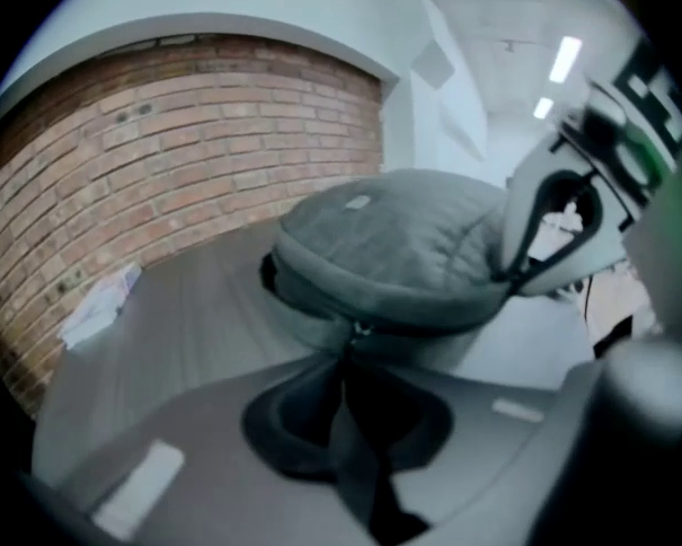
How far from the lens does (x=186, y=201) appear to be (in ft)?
1.183

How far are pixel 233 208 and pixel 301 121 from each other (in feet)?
1.336

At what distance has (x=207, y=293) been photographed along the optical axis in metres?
0.222

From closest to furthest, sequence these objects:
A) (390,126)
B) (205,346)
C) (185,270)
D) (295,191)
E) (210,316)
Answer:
(205,346) → (210,316) → (185,270) → (295,191) → (390,126)

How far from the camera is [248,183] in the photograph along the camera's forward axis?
46.9cm

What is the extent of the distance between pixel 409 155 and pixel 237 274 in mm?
974

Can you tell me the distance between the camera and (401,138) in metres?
0.738

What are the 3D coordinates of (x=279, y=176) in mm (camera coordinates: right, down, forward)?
(-219, -341, 530)

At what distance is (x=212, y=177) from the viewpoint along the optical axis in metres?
0.387

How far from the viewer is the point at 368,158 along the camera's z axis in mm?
783

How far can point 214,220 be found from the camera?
43.9 centimetres

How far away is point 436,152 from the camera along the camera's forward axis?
88.6cm

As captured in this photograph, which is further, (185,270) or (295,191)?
(295,191)

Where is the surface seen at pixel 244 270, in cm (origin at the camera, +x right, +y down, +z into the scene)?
(-17.0, -0.5, 27.4)

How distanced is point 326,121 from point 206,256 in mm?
675

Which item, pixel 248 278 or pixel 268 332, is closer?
pixel 268 332

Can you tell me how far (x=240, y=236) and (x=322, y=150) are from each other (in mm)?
480

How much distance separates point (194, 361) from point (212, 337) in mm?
33

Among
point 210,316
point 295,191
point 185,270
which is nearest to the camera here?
point 210,316

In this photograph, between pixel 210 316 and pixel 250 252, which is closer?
pixel 210 316

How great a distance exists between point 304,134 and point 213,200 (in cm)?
40.7

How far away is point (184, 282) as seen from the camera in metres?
0.252

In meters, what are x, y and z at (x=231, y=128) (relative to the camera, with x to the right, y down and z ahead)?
(-0.328, -0.437, 0.359)
